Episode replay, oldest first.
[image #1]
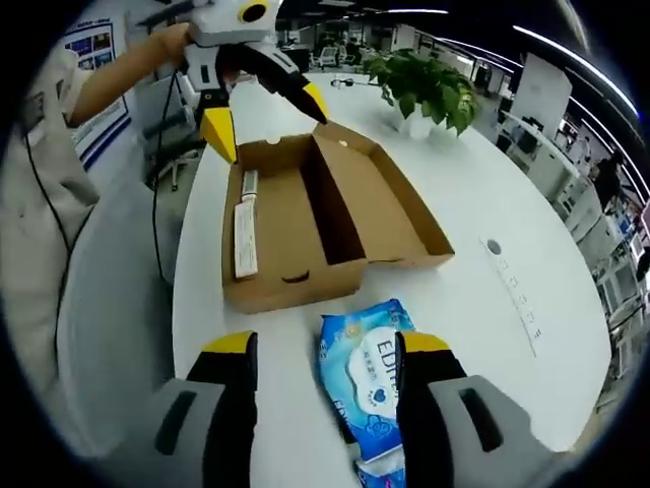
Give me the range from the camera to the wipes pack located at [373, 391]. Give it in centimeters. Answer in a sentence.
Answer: From where the picture was taken, the wipes pack located at [373, 391] is about 18 centimetres away.
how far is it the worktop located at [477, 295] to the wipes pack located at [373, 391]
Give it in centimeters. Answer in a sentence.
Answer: The distance separating the worktop located at [477, 295] and the wipes pack located at [373, 391] is roughly 24 centimetres.
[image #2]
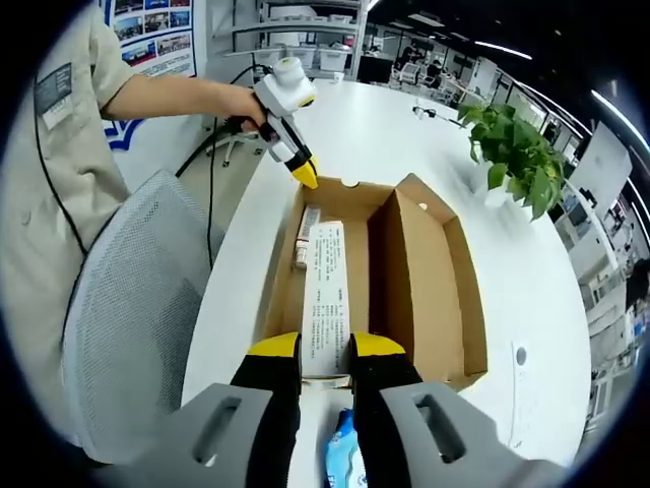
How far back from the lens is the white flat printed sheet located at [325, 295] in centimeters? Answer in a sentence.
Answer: From the viewpoint of this photo, the white flat printed sheet located at [325, 295] is 13 centimetres away.
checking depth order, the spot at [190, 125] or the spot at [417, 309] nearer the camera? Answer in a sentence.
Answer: Depth-wise, of the spot at [190, 125] and the spot at [417, 309], the nearer is the spot at [417, 309].
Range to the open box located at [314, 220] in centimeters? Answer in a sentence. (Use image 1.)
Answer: The open box located at [314, 220] is at a depth of 36 centimetres.
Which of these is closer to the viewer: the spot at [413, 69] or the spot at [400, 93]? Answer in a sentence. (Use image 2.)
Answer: In the comparison between the spot at [413, 69] and the spot at [400, 93], the closer to the camera is the spot at [400, 93].
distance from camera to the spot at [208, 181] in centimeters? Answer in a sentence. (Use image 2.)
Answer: Seen from the camera, the spot at [208, 181] lies at a depth of 158 centimetres.
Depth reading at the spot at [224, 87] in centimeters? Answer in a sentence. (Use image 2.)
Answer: In camera coordinates, the spot at [224, 87] has a depth of 22 centimetres.
